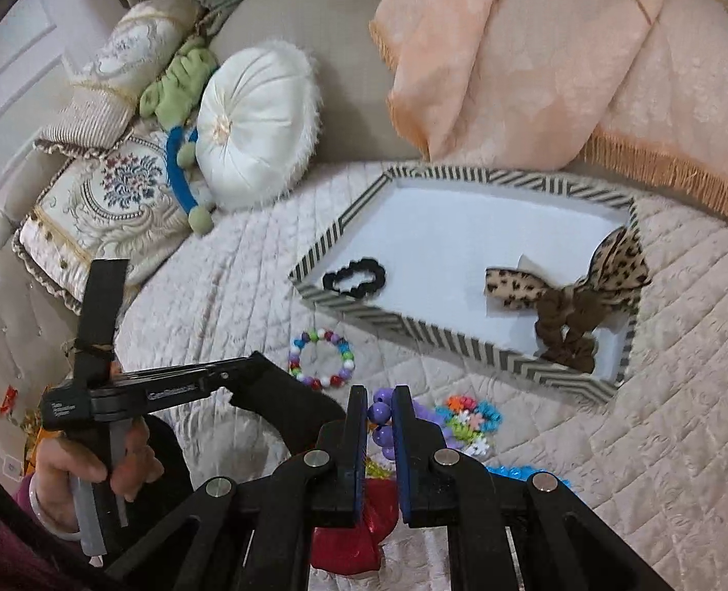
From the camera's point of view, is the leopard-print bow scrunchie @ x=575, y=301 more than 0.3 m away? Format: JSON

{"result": false}

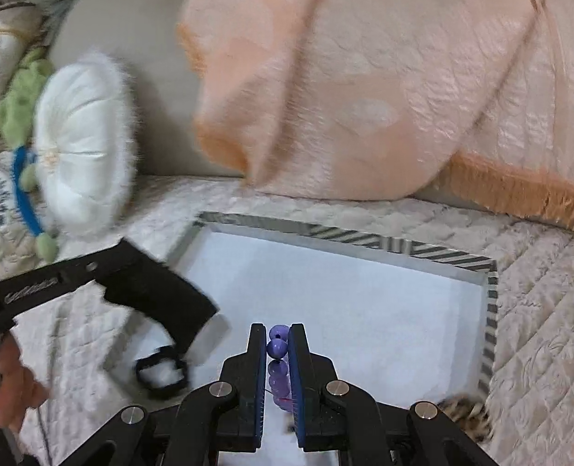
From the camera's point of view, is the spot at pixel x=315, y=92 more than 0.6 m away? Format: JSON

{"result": false}

